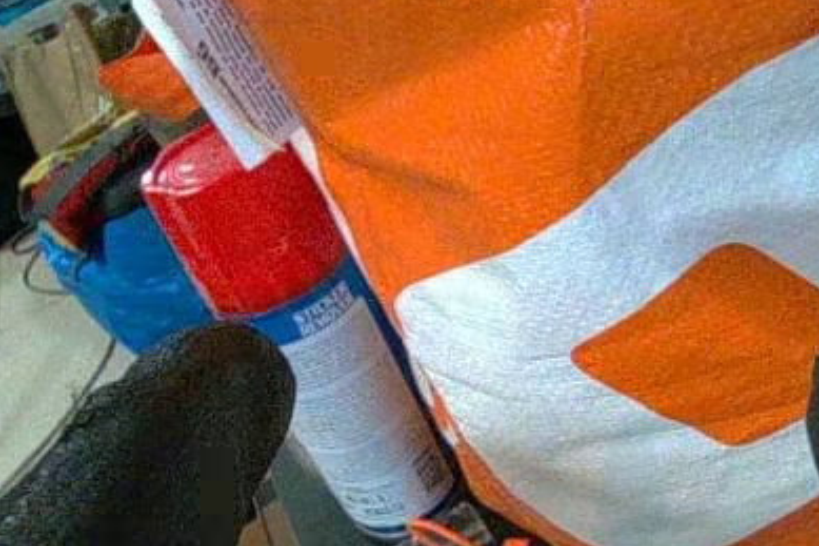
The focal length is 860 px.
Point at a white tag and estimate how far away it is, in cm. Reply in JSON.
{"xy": [186, 11], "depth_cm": 17.1}
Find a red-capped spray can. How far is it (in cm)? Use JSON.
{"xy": [255, 239], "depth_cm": 25.5}
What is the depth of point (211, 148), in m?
0.255
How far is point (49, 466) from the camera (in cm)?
6.8
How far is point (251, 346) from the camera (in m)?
0.095
